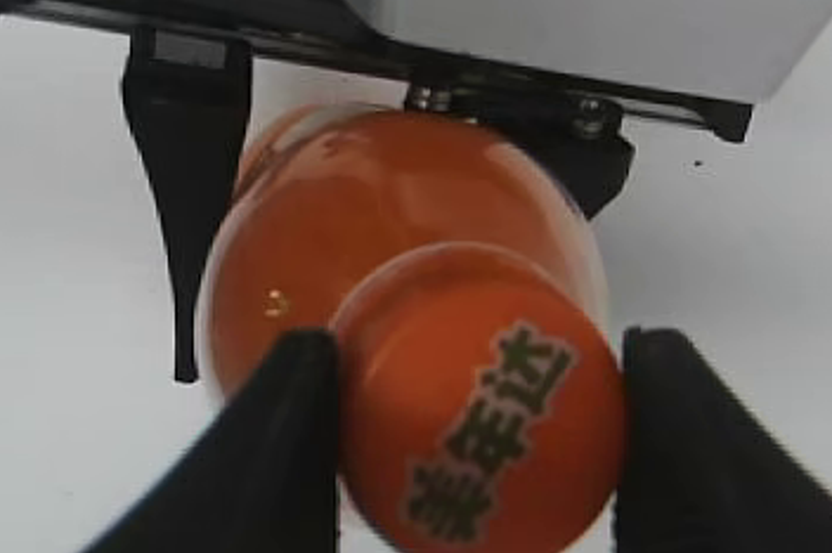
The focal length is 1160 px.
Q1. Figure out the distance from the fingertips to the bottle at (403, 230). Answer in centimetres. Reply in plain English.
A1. Estimated at 3.5 centimeters.

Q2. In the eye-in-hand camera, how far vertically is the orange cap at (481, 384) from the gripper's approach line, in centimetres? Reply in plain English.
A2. Go 1.0 centimeters up.

